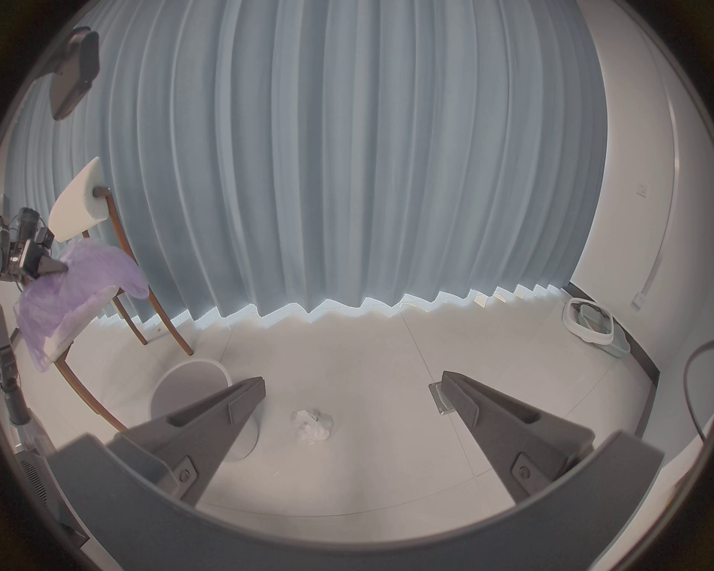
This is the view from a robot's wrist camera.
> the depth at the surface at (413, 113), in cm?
Looks like 48.8 cm.
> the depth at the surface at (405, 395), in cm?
Looks like 56.8 cm.
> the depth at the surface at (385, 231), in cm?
Looks like 75.1 cm.
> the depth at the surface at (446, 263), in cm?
Looks like 84.2 cm.
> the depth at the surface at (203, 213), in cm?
Looks like 58.4 cm.
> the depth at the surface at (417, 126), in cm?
Looks like 51.0 cm.
